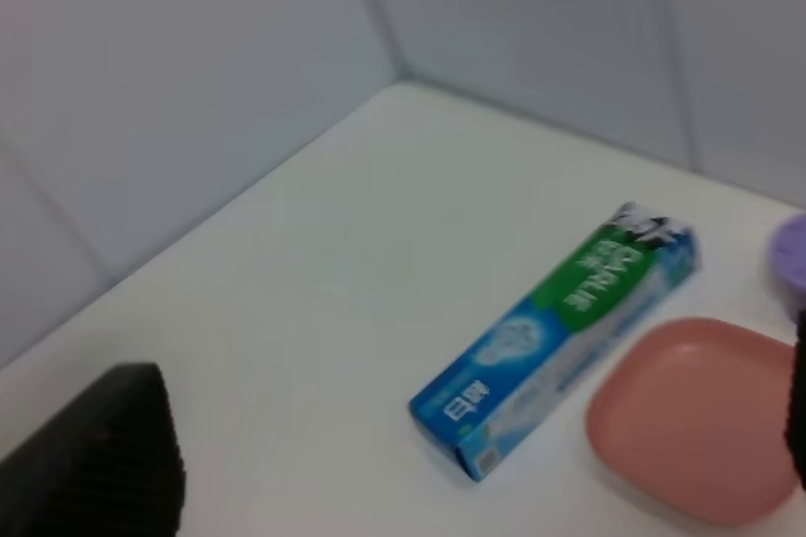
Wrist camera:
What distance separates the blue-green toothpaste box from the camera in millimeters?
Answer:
591 mm
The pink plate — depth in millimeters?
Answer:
582 mm
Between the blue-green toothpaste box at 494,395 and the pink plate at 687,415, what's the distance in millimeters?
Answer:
121 mm
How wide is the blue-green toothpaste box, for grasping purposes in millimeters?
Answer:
65 mm
